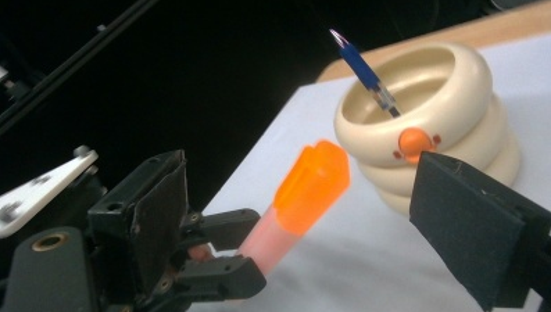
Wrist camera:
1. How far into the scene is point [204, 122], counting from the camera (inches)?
About 45.8 inches
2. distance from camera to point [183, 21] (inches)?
About 42.8 inches
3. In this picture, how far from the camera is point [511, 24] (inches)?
About 14.0 inches
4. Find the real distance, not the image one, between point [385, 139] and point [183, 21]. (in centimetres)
About 110.2 centimetres
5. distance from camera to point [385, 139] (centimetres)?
About 18.2 centimetres
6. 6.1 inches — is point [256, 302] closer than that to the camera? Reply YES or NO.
NO
